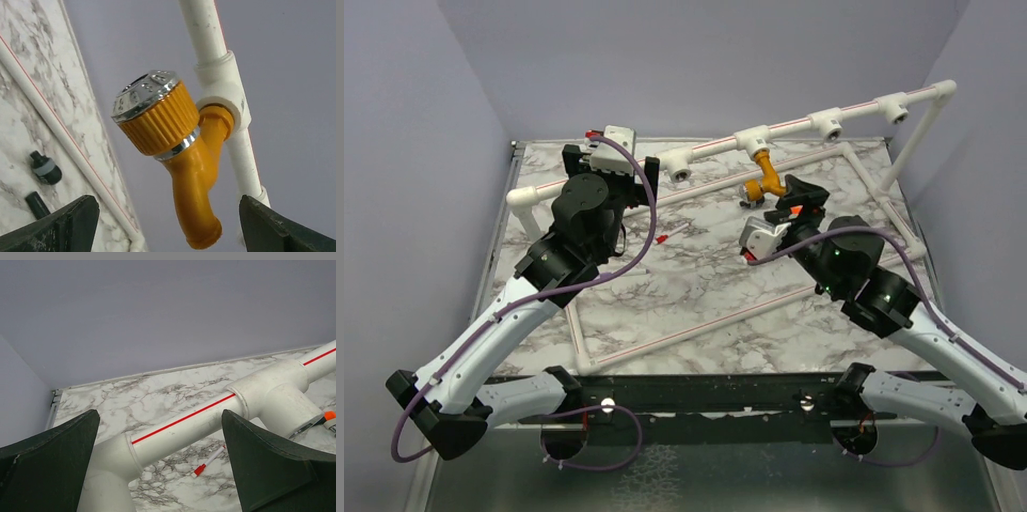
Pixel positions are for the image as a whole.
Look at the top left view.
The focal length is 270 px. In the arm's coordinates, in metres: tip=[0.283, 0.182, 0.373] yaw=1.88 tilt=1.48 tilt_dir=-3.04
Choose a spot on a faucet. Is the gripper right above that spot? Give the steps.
Faucet: pixel (185, 158)
Going straight down, the gripper lands at: (166, 198)
Offset right in the image ≈ -0.016 m (measured in the arm's xy plane; from this camera angle, the point appears right of the landing spot)
Offset up in the image ≈ 0.013 m
Image right, in the arm's axes = (cos(yaw), sin(yaw)) = (cos(1.88), sin(1.88)) = (-0.304, 0.953)
Image up, in the arm's axes = (-sin(yaw), cos(yaw)) = (-0.953, -0.304)
Move = offset right · image right + offset up · image up = -0.016 · (-0.304, 0.953) + 0.013 · (-0.953, -0.304) = (-0.008, -0.019) m
Goal = tip + move = (0.283, 0.182) + (-0.008, -0.019) = (0.275, 0.163) m
Length of the move = √((-0.008)² + (-0.019)²) = 0.021 m
Lined up (within 0.02 m)? 0.021 ≥ 0.02, so no
